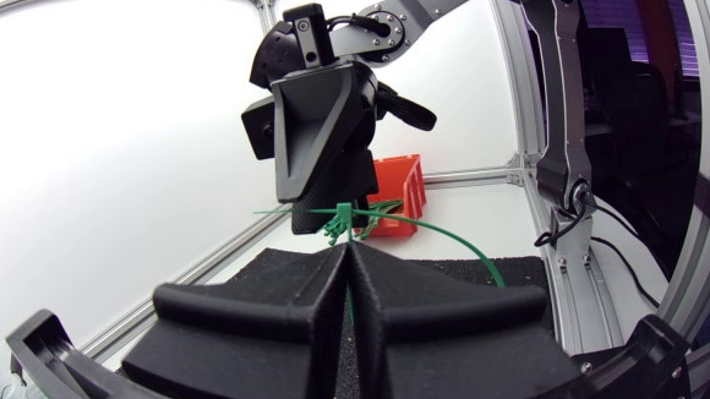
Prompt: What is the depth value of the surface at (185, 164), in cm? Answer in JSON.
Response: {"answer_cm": 58.7}

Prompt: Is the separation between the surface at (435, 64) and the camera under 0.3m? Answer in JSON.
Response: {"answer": false}

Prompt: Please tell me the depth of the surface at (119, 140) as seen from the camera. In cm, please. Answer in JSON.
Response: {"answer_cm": 42.3}

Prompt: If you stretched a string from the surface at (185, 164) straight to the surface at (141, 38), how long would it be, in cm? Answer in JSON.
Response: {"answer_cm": 34.4}

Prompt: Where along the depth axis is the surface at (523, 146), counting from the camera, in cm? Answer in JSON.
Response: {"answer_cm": 62.7}

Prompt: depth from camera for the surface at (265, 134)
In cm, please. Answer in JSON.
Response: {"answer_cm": 19.7}

